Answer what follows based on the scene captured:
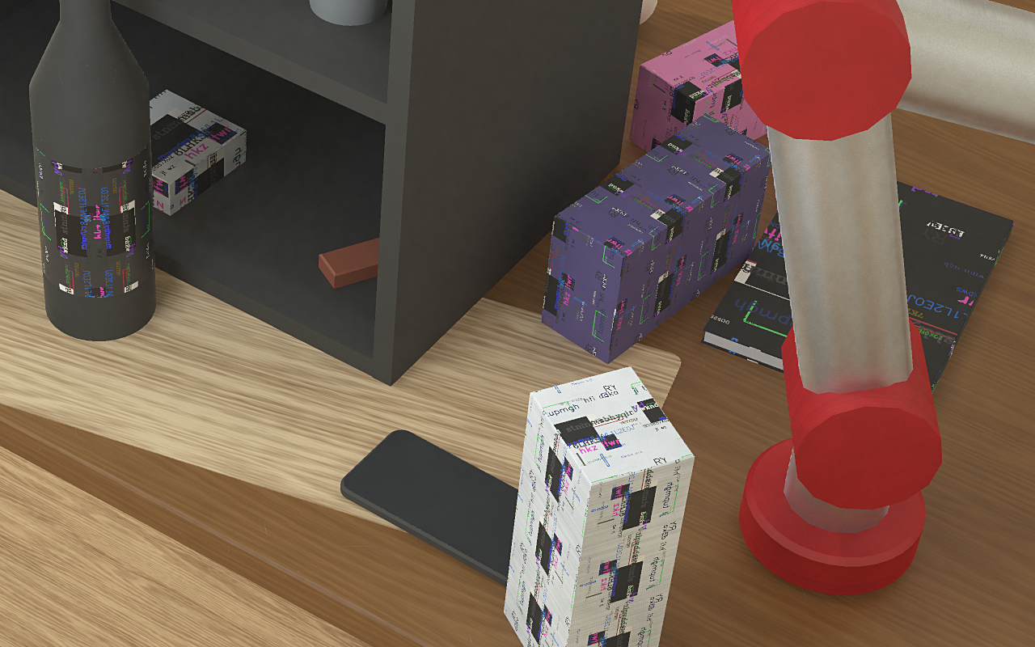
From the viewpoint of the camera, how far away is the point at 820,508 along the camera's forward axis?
1.408 metres

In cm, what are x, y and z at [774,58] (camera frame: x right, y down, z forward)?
(13.2, -13.6, 115.7)

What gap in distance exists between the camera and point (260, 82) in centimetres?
175.0

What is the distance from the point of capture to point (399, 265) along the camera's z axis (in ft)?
4.788

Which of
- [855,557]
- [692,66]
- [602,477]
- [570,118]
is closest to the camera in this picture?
[602,477]

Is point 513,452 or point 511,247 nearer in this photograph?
point 513,452

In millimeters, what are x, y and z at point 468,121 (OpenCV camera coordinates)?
(-32, -131, 1460)

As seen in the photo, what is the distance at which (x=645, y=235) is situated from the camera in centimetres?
151.8

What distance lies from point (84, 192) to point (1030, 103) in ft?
2.003

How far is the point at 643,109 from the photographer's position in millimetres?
1733

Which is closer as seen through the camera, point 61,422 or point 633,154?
point 61,422

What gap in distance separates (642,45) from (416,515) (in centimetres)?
57.8

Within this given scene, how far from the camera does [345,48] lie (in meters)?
1.423

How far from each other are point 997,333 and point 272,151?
0.551m

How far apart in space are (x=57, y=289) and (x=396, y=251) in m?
0.243

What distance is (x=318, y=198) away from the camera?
5.412 feet

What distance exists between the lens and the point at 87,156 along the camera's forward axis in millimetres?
1433

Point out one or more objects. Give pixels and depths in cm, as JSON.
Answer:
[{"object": "box", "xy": [596, 515], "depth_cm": 123.3}]
